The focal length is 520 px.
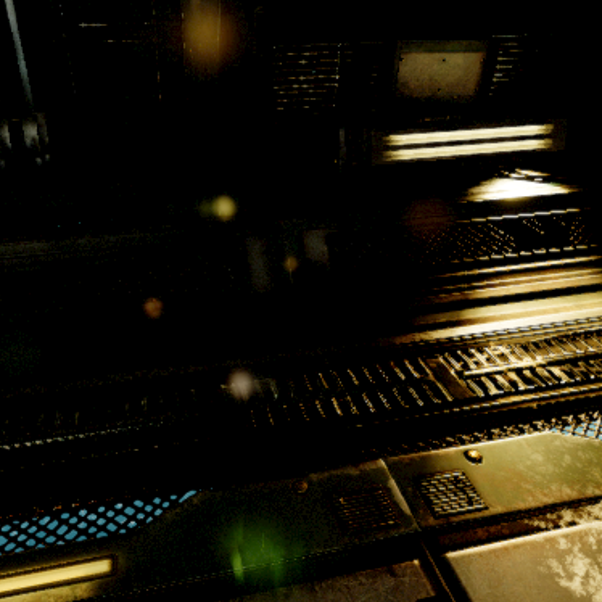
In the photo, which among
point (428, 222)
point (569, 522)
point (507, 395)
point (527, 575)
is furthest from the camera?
point (428, 222)

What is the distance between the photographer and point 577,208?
3.90 metres

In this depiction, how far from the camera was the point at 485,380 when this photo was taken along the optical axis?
9.12 feet

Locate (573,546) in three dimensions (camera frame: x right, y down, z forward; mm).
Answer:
(971, 889, 2065)

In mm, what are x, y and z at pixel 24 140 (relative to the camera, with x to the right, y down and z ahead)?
(-2231, -1295, 3848)

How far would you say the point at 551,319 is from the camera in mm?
3325

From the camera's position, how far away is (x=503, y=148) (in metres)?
4.29

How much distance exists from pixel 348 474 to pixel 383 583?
422mm

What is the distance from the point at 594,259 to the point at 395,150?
5.16ft

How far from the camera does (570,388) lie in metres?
2.75

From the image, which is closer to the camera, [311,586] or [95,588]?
[95,588]

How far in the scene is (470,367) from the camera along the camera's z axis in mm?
2855

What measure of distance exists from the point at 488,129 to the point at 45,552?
4.08 meters

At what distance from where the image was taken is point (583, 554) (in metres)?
2.04

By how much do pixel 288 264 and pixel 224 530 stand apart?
5.72ft

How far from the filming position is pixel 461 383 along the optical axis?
2743 millimetres

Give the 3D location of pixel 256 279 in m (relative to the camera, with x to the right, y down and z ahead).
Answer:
(-0.29, -0.14, 3.19)

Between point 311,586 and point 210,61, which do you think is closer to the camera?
point 311,586

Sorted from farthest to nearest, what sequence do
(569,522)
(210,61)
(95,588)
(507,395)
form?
(210,61) > (507,395) > (569,522) > (95,588)

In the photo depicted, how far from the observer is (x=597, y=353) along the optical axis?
9.97ft

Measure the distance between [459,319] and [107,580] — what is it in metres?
2.38

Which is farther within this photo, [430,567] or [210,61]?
[210,61]

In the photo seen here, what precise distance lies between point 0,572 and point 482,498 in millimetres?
1795
